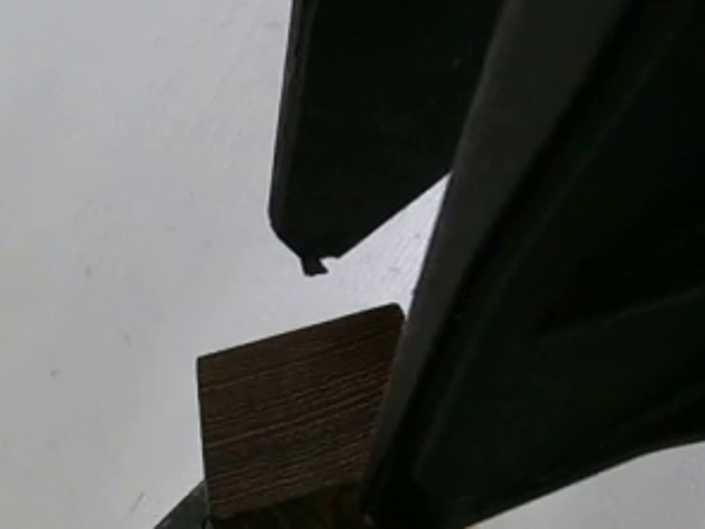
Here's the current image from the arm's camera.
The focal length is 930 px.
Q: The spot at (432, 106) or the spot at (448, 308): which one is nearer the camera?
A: The spot at (448, 308).
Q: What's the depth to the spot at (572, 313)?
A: 7.9 cm.
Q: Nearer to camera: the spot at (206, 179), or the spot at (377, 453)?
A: The spot at (377, 453).
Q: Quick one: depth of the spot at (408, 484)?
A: 9.8 cm.
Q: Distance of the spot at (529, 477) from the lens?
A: 9.9 cm.
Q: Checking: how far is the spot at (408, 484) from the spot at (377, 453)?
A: 0.5 cm.
